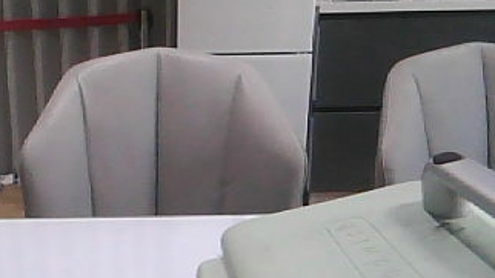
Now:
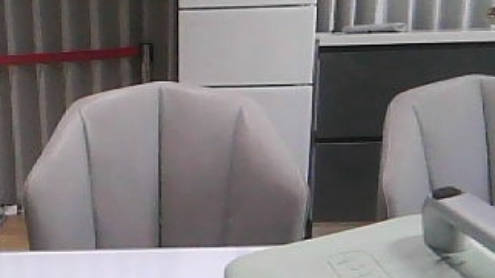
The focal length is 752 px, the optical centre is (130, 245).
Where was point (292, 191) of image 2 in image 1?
[290, 158]
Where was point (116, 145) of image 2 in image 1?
[113, 112]
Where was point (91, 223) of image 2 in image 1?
[88, 191]
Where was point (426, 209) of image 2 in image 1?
[426, 175]
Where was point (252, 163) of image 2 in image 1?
[251, 131]
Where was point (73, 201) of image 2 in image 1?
[69, 169]
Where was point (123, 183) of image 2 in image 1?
[120, 151]
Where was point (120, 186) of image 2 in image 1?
[117, 154]
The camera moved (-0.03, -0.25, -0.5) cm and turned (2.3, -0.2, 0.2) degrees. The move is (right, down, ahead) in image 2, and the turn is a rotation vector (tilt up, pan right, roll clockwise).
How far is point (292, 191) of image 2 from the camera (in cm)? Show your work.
Same point in image 1: (290, 158)
Lens distortion: small
Corrected for the turn = (290, 158) rotated by (-2.3, 0.2, -0.2) degrees = (292, 188)
Disparity in y = 188 − 191 = -3 px, too small to triangulate
Estimated depth ≈ 127.6 cm
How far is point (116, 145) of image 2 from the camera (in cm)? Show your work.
Same point in image 1: (113, 112)
Lens distortion: small
Corrected for the turn = (113, 112) rotated by (-2.3, 0.2, -0.2) degrees = (115, 143)
Disparity in y = 143 − 145 = -2 px, too small to triangulate
Estimated depth ≈ 138.8 cm
